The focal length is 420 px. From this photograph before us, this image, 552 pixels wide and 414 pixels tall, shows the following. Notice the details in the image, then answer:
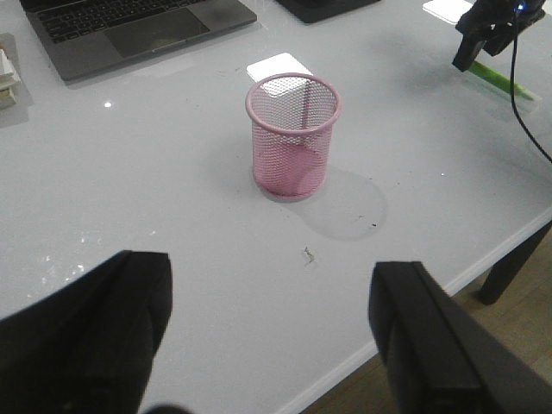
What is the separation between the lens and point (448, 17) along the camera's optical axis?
68.8 cm

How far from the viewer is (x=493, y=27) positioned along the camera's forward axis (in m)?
0.524

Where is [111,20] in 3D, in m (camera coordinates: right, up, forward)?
(-0.253, 0.257, 0.653)

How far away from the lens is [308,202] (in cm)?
44.3

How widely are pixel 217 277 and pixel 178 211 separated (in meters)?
0.088

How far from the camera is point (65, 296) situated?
0.086 meters

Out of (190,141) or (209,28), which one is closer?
(190,141)

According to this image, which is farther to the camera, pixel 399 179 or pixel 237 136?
pixel 237 136

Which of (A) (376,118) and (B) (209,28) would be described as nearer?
(A) (376,118)

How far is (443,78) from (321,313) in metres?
0.387

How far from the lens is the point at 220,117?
0.527 metres

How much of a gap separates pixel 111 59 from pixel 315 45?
29.1 cm

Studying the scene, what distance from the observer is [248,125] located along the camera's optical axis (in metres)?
0.519

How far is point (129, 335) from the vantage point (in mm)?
80

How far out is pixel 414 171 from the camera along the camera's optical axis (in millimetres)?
472

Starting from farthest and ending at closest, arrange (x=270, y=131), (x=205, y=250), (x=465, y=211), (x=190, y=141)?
(x=190, y=141) → (x=465, y=211) → (x=205, y=250) → (x=270, y=131)

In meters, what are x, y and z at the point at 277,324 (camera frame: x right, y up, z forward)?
(0.000, -0.116, 0.358)

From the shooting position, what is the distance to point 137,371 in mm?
86

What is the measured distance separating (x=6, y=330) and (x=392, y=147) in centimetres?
46.6

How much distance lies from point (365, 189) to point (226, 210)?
150mm

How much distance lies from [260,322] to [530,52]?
563 millimetres

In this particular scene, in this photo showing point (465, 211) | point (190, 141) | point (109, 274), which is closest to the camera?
point (109, 274)

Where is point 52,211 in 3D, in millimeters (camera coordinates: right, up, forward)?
(-227, -24, 432)
